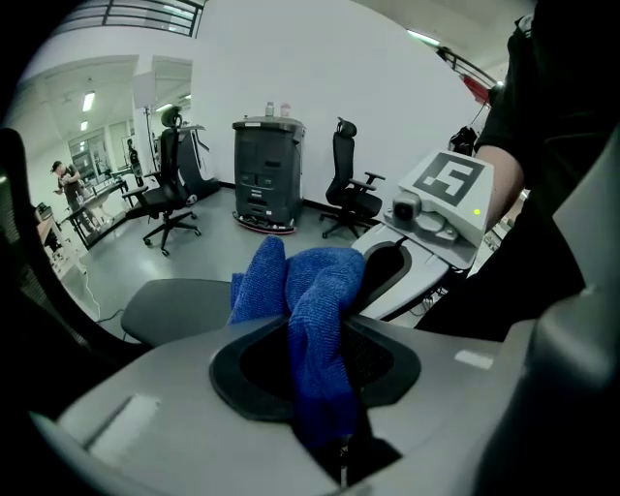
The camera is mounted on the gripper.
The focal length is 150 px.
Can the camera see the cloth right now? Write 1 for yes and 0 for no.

1

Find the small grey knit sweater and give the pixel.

no small grey knit sweater in this image

